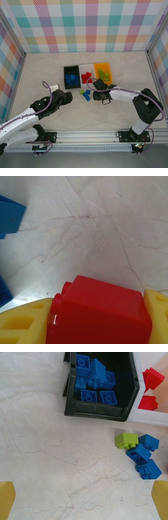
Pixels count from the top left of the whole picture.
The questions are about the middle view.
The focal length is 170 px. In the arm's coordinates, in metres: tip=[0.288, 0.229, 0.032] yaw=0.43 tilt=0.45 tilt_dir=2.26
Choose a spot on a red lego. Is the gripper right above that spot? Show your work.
Red lego: pixel (101, 311)
Where the gripper would land: (95, 304)
Error right in the picture ≈ 0.006 m
Error up in the picture ≈ 0.007 m, after correcting for the viewing angle (in raw pixels, the point is below the landing spot)
Picture right, in the arm's axes = (cos(yaw), sin(yaw)) = (cos(0.43), sin(0.43)) = (0.909, 0.417)
Picture up, in the arm's axes = (-sin(yaw), cos(yaw)) = (-0.417, 0.909)
Move = error right × picture right + error up × picture up = 0.006 × (0.909, 0.417) + 0.007 × (-0.417, 0.909) = (0.003, 0.009) m
Target = tip + move = (0.288, 0.229) + (0.003, 0.009) = (0.291, 0.238) m
Length of the move = √(0.003² + 0.009²) = 0.009 m
Lined up (within 0.02 m)? 0.009 < 0.02, so yes
